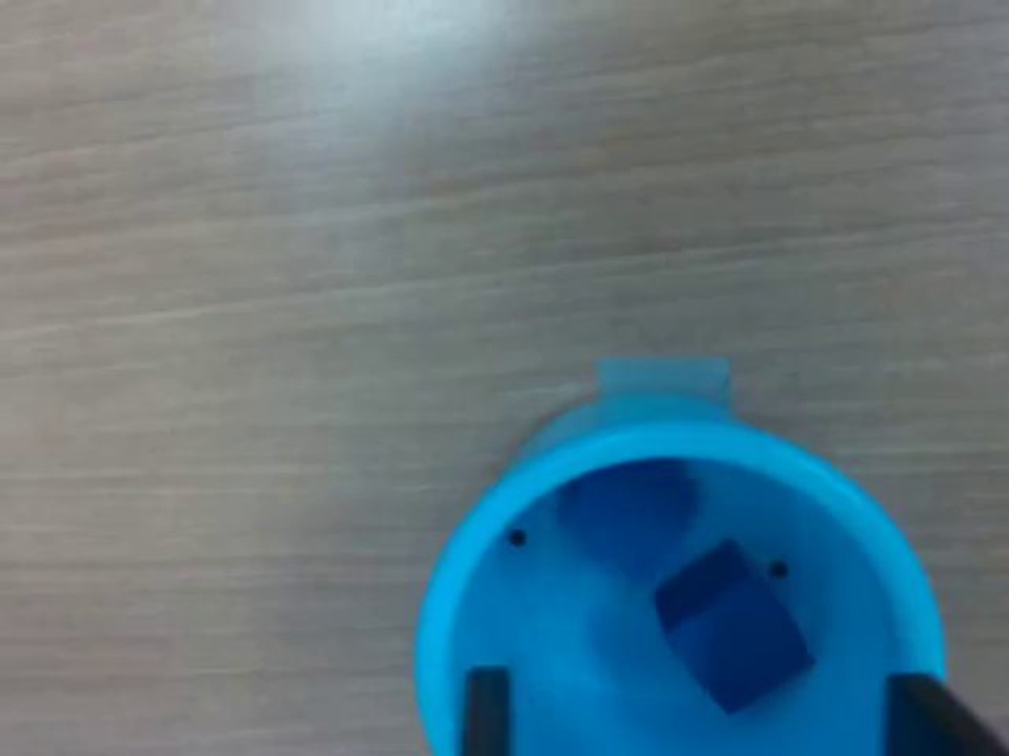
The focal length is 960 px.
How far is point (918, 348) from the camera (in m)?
0.243
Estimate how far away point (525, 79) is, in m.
0.238
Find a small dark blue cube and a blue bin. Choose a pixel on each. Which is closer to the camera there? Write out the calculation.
Small dark blue cube: at (730, 630), depth ~ 22.4 cm
Blue bin: at (541, 591), depth ~ 25.6 cm
Compare the depths: 22.4 < 25.6
Answer: small dark blue cube
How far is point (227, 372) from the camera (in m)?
0.257
